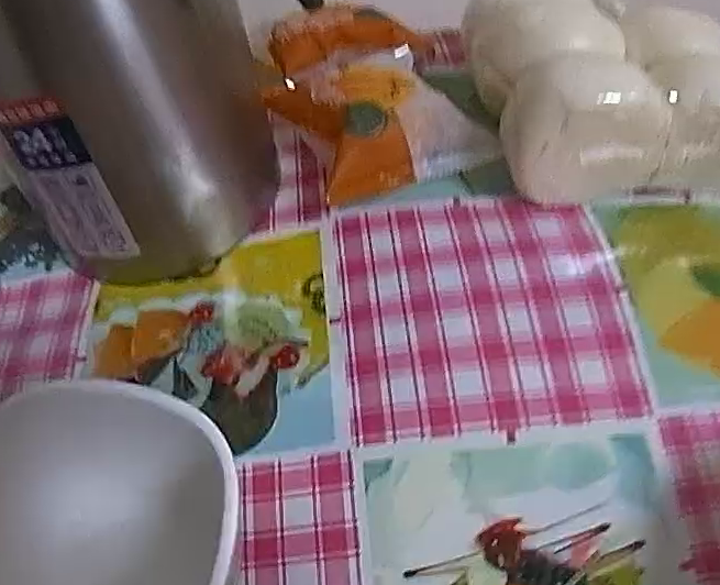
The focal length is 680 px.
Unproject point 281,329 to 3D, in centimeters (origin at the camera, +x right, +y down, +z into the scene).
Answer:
(-3.4, 1.6, 29.6)

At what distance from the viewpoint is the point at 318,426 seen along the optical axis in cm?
26.4

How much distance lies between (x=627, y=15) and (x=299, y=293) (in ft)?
0.752

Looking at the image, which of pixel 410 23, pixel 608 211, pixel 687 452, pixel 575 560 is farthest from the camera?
pixel 410 23

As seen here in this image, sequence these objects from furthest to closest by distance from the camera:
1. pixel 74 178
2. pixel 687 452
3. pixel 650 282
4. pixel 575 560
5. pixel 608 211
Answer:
pixel 608 211 > pixel 650 282 > pixel 74 178 > pixel 687 452 > pixel 575 560

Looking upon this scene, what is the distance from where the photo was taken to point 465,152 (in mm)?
328

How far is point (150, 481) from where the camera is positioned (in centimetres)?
23.1

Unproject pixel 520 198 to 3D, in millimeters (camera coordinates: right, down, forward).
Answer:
(79, -49, 332)

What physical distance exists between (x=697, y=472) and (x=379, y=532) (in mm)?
129

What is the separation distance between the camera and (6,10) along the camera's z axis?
21.1cm

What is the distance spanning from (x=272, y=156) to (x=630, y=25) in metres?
0.199

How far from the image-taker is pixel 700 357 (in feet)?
0.872

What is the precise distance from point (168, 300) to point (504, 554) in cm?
19.1

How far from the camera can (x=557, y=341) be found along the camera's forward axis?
27.6 cm

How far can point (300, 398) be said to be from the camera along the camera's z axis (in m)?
0.273

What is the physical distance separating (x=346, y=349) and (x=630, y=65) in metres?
0.184

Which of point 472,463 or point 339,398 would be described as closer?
point 472,463

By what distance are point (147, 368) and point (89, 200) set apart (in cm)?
8.0

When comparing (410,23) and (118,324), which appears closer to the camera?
(118,324)

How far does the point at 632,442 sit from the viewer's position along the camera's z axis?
247 millimetres

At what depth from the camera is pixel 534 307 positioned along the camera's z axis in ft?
0.939

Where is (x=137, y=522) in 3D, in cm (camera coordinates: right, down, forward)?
(-8.6, 8.6, 24.0)

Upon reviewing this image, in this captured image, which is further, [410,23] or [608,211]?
[410,23]
